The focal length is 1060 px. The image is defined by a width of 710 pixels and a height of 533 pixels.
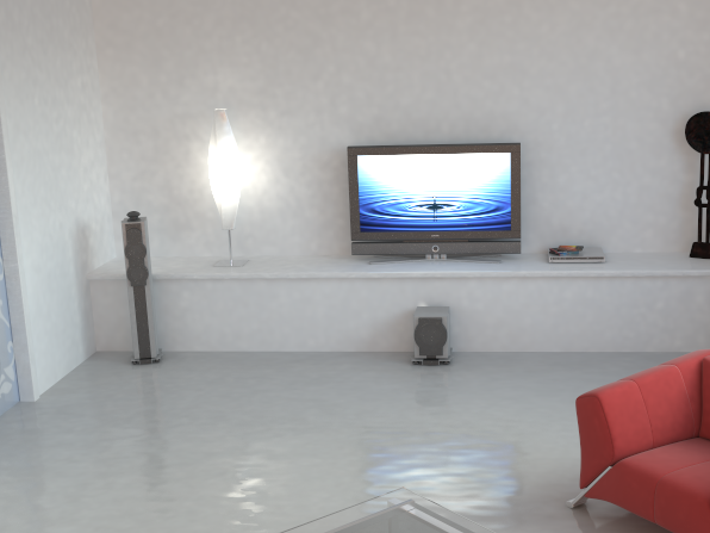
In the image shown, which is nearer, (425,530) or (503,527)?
(425,530)

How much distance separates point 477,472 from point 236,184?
137 inches

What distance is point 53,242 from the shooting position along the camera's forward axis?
7.87 metres

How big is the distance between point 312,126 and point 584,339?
275 centimetres

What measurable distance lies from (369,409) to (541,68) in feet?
10.1

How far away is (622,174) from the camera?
8305mm

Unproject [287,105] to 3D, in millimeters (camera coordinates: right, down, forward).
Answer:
(-540, -1297, 8574)

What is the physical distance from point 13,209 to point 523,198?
386cm

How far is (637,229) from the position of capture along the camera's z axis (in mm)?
8382

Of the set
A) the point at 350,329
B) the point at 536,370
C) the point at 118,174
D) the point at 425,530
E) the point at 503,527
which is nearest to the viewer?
the point at 425,530

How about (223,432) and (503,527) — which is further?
(223,432)

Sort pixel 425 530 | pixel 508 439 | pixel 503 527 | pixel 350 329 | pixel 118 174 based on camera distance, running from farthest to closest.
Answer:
pixel 118 174 → pixel 350 329 → pixel 508 439 → pixel 503 527 → pixel 425 530

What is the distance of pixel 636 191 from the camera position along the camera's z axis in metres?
8.32

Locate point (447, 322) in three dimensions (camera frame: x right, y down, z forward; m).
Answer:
(0.69, 0.42, 7.83)

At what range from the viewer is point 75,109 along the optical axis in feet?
27.2

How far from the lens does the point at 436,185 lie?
8.29m

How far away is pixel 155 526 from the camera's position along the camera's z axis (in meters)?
5.50

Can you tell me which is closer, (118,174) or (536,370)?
(536,370)

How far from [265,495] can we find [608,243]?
3.93m

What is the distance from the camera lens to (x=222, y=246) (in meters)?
8.92

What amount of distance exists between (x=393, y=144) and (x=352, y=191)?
0.52m

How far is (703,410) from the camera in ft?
17.6

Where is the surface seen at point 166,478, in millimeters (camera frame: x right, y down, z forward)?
(-1081, 1217, 6091)
